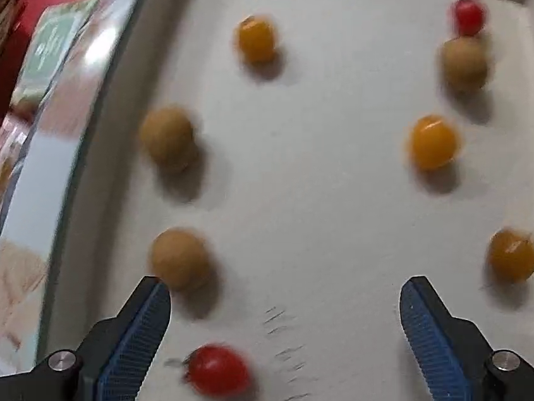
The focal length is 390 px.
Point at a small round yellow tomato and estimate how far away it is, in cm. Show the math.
Location: (433, 142)
Opposite edges: (420, 119), (444, 165)
Size in pixels = sqrt((444 - 420)^2 + (165 - 119)^2) = 52 px
Physical size ≈ 2.1 cm
Distance from the camera = focal length * physical size / size in pixels = 390 * 2.1 / 52 = 15.8 cm
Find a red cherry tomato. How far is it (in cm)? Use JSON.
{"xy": [216, 370], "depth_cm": 12.4}
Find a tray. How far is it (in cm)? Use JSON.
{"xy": [307, 202], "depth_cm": 15.8}
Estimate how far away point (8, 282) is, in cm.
16.3
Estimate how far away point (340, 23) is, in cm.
18.4
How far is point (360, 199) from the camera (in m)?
0.16
